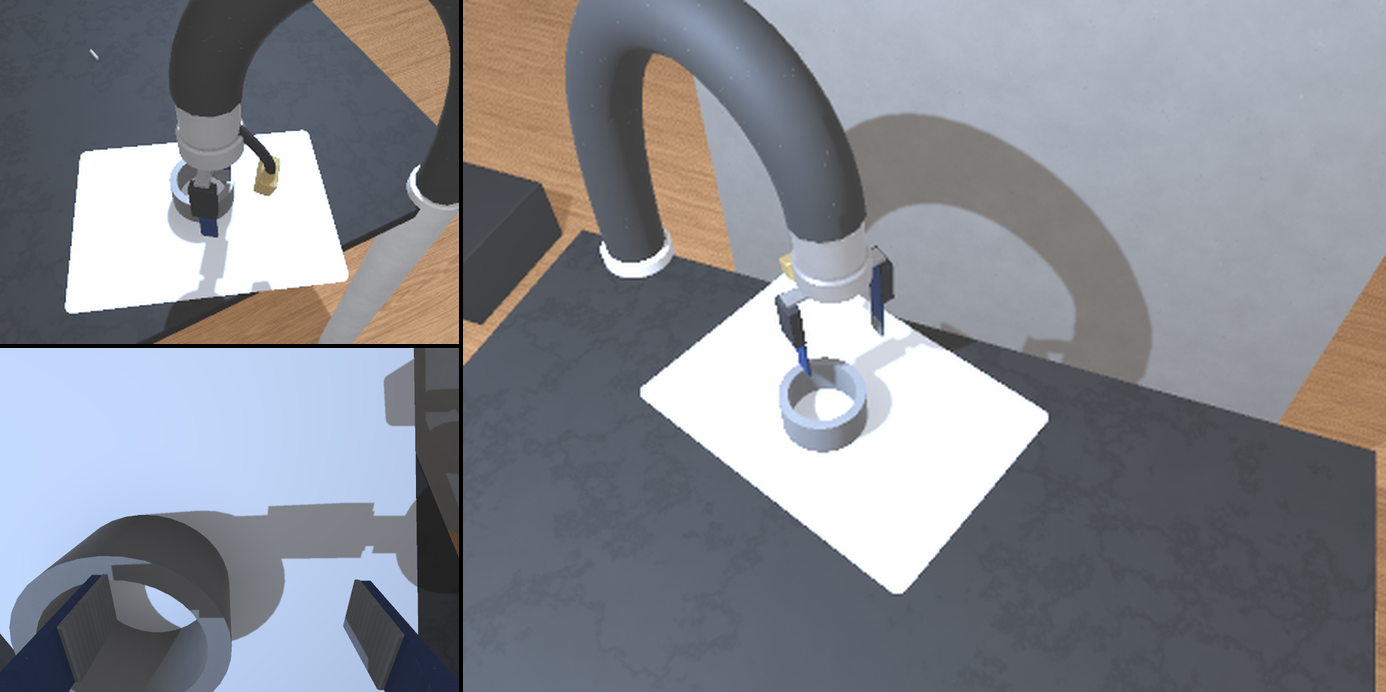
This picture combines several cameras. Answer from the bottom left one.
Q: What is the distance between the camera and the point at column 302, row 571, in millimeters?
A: 153 mm
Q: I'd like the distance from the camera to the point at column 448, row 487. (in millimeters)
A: 657 mm
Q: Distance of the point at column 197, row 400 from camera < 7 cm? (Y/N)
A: N
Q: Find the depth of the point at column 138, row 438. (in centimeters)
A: 12.2 cm
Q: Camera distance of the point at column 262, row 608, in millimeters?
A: 162 mm
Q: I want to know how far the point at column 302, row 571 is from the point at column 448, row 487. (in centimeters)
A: 76.0 cm
